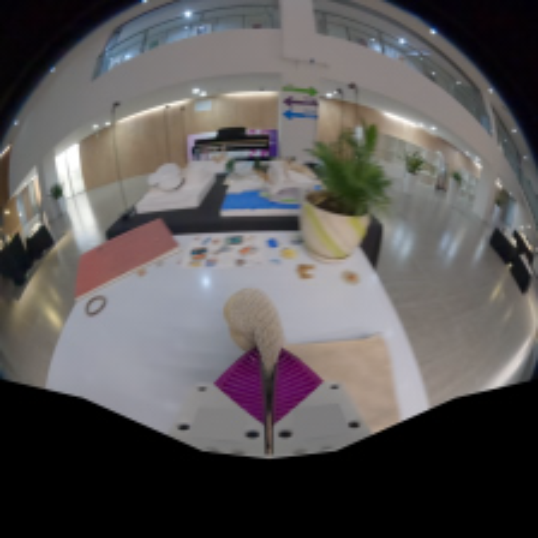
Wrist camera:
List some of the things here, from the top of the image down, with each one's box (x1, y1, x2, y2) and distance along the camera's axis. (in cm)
- potted green plant: [300, 122, 391, 262]; 42.6 cm
- potted green plant: [404, 151, 428, 192]; 342.7 cm
- red book: [74, 219, 178, 300]; 54.7 cm
- colorful sticker sheet: [183, 233, 303, 269]; 56.9 cm
- brown paper sheet: [286, 336, 401, 432]; 28.7 cm

